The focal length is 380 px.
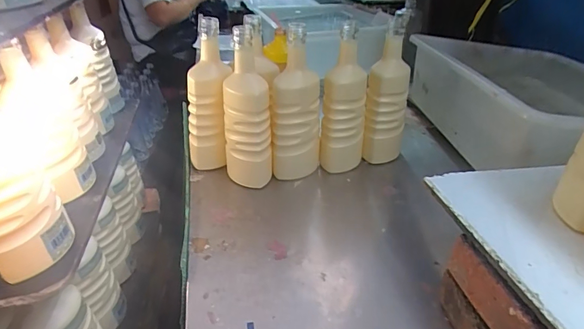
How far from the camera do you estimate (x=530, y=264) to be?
345 mm

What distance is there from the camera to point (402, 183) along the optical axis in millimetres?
687

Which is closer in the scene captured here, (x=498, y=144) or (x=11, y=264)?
(x=11, y=264)

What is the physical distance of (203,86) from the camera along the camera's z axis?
61.7cm

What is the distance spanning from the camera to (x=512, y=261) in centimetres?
35.1

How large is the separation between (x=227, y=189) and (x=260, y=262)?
0.176 metres

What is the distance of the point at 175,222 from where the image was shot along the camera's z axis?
1.588 metres

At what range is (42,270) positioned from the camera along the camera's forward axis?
46.7 centimetres

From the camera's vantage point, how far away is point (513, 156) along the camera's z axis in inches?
21.90

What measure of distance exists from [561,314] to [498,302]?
5.3cm

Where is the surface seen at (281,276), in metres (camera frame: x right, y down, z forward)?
(-0.013, 0.144, 0.490)

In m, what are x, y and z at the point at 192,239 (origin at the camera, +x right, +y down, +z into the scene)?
(-0.143, 0.108, 0.546)

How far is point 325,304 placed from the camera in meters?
0.453

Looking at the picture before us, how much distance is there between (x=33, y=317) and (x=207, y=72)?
41.5cm

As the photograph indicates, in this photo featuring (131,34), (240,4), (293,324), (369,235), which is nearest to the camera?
(293,324)

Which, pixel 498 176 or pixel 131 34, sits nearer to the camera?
pixel 498 176

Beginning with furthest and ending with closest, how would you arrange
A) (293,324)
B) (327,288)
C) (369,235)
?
(369,235), (327,288), (293,324)

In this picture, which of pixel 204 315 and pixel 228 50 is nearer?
pixel 204 315

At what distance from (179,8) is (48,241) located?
3.263 ft

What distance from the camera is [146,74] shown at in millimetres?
1277

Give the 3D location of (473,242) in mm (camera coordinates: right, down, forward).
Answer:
(184, 79, 385)

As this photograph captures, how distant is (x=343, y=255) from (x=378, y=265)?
4.9 centimetres

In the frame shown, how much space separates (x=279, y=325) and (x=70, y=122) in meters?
0.428
